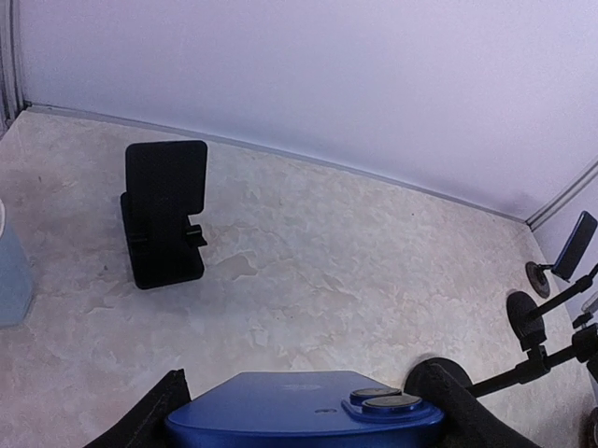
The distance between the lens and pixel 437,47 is 384 mm.
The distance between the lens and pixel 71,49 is 317 mm.
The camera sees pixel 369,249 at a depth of 435 mm.
